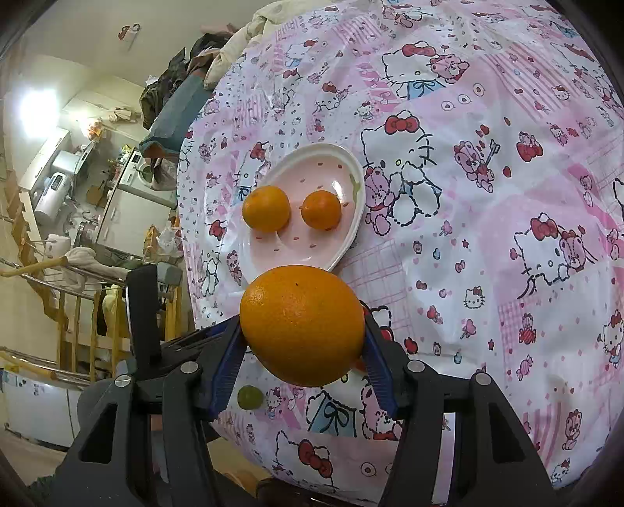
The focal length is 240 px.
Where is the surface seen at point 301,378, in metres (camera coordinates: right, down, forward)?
(0.000, 0.051, 0.094)

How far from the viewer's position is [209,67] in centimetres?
68.0

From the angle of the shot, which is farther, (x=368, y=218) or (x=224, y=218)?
(x=224, y=218)

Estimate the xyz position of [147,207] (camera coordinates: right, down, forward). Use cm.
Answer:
(-172.9, -58.7, 223.7)

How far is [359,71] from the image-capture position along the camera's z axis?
28.6 centimetres

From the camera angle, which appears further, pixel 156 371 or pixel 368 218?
pixel 368 218

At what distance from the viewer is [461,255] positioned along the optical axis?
6.14 inches

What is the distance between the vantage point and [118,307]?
139.0 cm

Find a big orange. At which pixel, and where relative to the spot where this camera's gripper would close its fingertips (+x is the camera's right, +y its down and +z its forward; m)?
[302,323], offset (-0.001, -0.012, -0.039)

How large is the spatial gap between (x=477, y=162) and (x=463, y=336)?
0.487ft

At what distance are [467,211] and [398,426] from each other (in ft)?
0.58

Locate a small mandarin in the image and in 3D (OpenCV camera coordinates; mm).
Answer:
(321, 210), at (19, -50, 242)

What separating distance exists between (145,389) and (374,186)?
245 mm

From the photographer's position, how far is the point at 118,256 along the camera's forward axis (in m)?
1.90

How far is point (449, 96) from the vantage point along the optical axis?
17.6 centimetres

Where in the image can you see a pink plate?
[353,218]

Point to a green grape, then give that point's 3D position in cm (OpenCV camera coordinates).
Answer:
[249,397], at (-6.0, 15.8, 23.9)

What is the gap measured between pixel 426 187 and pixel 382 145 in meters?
0.08

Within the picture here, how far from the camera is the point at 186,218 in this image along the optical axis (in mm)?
514

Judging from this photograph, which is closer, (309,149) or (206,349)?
(206,349)

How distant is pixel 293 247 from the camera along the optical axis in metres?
0.29
